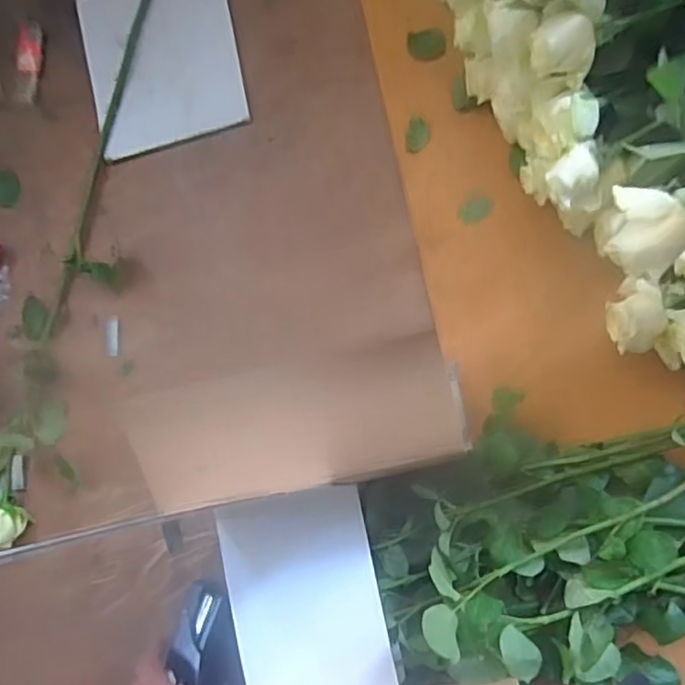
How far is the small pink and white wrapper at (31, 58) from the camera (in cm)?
66.0
